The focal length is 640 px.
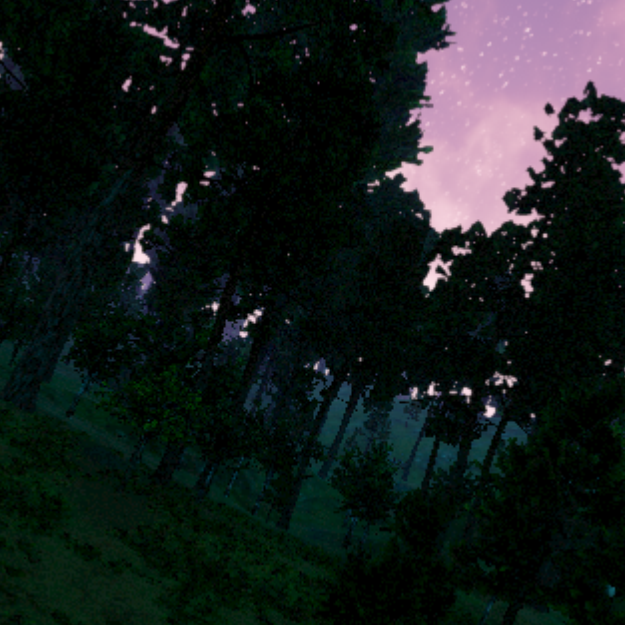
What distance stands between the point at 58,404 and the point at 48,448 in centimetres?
1986

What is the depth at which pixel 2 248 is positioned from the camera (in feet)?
196

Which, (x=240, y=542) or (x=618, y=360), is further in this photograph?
(x=618, y=360)

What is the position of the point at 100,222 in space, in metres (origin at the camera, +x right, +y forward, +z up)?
(-11.40, 32.94, 4.66)

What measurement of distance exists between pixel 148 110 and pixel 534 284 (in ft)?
110

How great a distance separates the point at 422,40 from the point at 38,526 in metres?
74.6

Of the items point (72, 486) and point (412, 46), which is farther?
point (412, 46)

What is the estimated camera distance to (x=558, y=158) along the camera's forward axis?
4901 centimetres

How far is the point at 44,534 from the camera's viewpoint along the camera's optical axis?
1888 centimetres

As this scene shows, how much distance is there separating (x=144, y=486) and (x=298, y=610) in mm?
9322

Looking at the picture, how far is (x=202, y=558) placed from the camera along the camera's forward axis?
24.1m

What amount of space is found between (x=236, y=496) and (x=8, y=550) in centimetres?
3707

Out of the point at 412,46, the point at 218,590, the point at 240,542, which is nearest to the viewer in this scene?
the point at 218,590

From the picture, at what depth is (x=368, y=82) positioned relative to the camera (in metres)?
37.5

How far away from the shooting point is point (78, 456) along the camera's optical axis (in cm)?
2794

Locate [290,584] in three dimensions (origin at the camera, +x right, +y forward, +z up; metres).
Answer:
(-0.99, 24.32, -10.64)

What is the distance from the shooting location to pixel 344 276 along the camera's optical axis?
6722 centimetres

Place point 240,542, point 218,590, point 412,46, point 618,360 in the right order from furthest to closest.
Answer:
point 412,46 → point 618,360 → point 240,542 → point 218,590

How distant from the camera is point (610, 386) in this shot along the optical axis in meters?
23.9

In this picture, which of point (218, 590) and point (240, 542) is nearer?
point (218, 590)

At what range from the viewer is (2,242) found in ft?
191

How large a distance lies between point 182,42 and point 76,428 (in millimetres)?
35527

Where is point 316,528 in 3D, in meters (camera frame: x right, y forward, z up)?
(-0.01, 49.73, -17.13)
